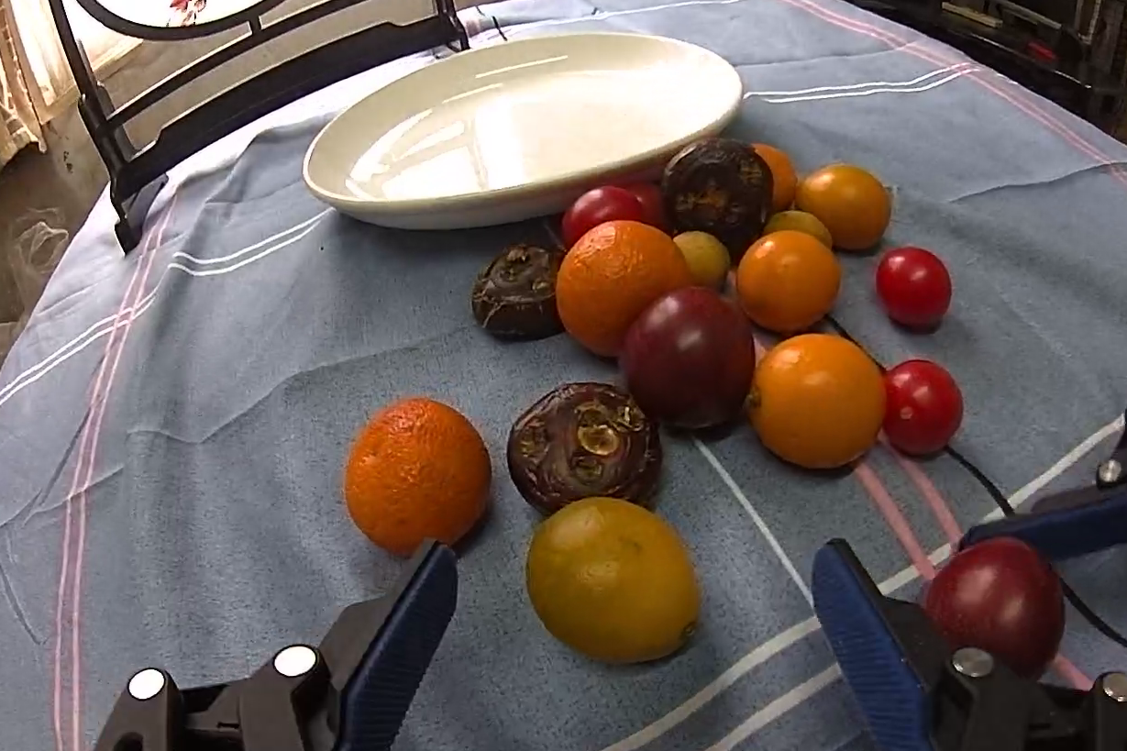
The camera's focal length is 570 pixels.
> Which is physically smaller: the yellow-green fruit located at (607, 571), or the red tomato located at (923, 398)?
red tomato
> Horizontally in the photo, is the path from the red tomato located at (923, 398) to the yellow-green fruit located at (607, 571) to the right or to the left?
left
> Pick the white plate located at (495, 133) as your reference: is the red tomato located at (923, 398) to the left or to the right in the frame?
right
> If the red tomato located at (923, 398) were pushed to the white plate located at (495, 133), would it move closer to the viewer or farther from the viewer?
farther
> Suppose the white plate located at (495, 133) doesn't move. Would the yellow-green fruit located at (607, 571) have to travel farther from the camera or closer to the camera to reach it?
farther
